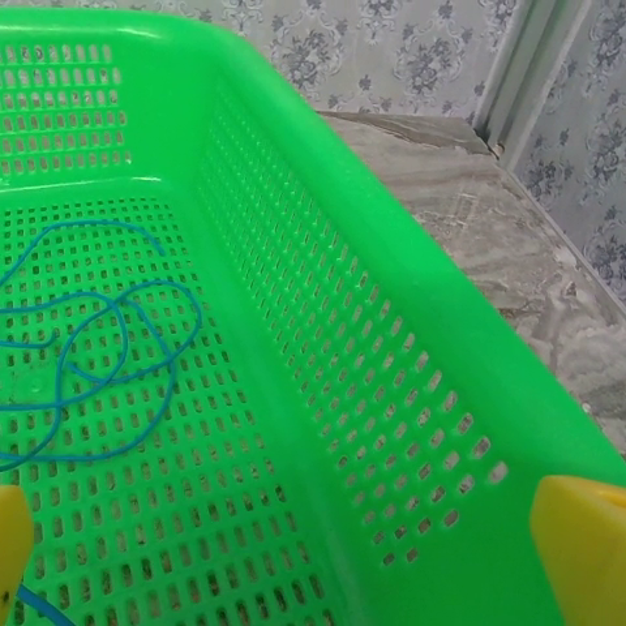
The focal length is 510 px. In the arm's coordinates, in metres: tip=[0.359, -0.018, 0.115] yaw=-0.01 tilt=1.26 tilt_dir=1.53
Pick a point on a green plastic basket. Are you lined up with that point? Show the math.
Green plastic basket: at (359, 437)
Going straight down, the gripper lands: below the image
Error right in the image ≈ 0.032 m
Error up in the image ≈ 0.055 m
Image right, in the arm's axes = (cos(yaw), sin(yaw)) = (cos(-0.01), sin(-0.01)) = (1.000, -0.010)
Image up, in the arm's axes = (-sin(yaw), cos(yaw)) = (0.010, 1.000)
Move = error right × image right + error up × image up = 0.032 × (1.000, -0.010) + 0.055 × (0.010, 1.000) = (0.033, 0.055) m
Target = tip + move = (0.359, -0.018) + (0.033, 0.055) = (0.392, 0.037) m
Length of the move = √(0.033² + 0.055²) = 0.064 m
Lined up (within 0.02 m)? 0.064 ≥ 0.02, so no
